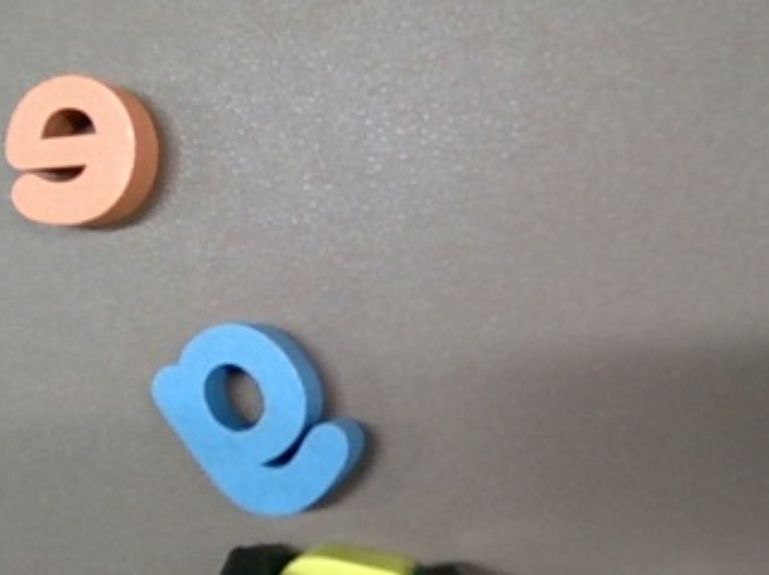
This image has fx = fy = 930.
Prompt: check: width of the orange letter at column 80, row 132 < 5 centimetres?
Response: Yes.

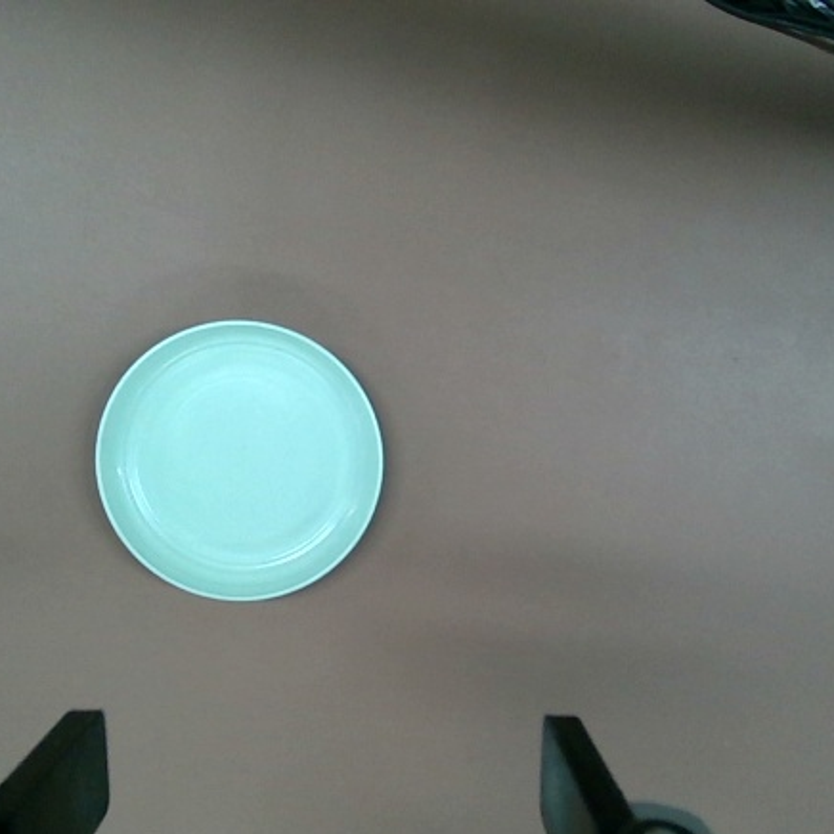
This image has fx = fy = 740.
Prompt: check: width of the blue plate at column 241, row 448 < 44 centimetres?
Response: Yes.

